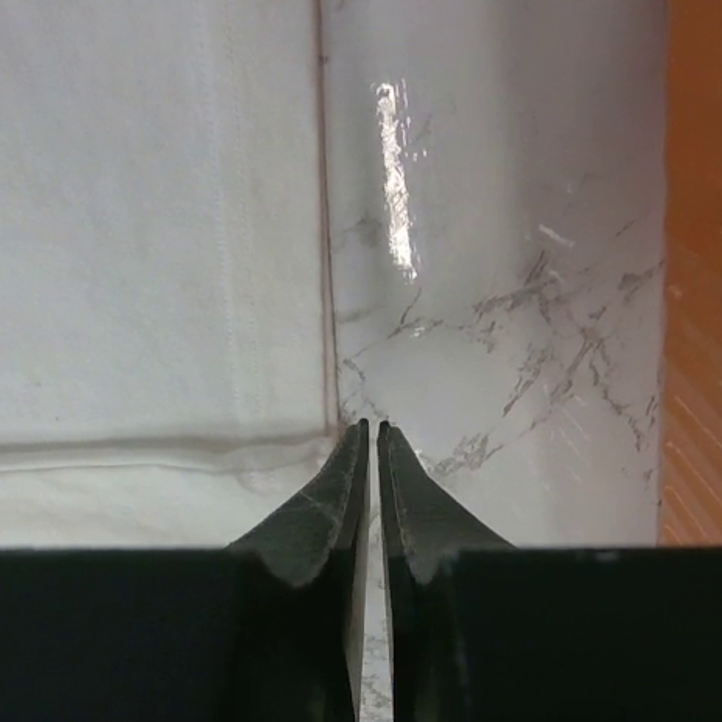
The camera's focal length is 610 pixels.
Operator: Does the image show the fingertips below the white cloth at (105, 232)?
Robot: Yes.
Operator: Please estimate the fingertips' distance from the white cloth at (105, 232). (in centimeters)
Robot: 8.3 cm.
